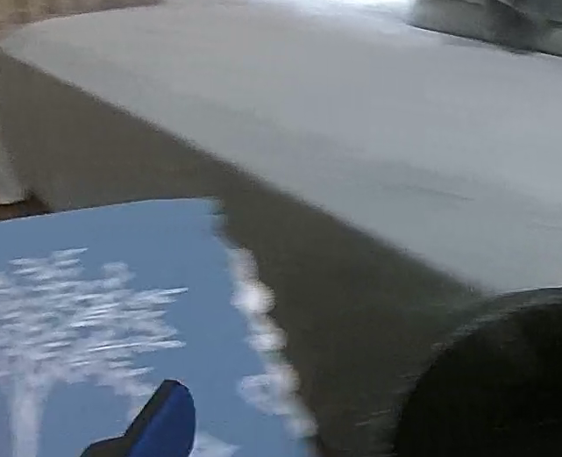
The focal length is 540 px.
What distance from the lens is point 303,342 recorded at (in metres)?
0.729

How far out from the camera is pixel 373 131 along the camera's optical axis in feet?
2.392

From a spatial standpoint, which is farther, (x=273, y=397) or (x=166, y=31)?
(x=166, y=31)

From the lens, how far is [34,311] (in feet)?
1.149

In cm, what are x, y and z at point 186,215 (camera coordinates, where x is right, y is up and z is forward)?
(-8.2, 1.1, 45.9)

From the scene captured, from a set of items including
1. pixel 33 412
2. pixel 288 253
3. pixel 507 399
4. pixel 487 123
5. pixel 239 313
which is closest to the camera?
pixel 33 412

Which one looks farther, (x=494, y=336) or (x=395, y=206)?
(x=395, y=206)

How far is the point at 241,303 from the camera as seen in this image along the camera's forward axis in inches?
14.61

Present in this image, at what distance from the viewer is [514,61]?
1182 mm

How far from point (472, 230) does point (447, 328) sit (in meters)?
0.254

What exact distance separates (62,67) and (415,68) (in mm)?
804

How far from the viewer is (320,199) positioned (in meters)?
0.627

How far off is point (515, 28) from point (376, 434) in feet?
4.479

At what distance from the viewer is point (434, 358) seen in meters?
0.284

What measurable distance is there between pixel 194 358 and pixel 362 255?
0.309 m

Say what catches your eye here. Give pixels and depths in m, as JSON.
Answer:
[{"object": "blue tree-print cloth", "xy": [65, 337], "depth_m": 0.330}]

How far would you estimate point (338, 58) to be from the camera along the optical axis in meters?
1.111

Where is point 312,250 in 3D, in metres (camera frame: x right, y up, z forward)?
(0.038, -0.026, 0.645)
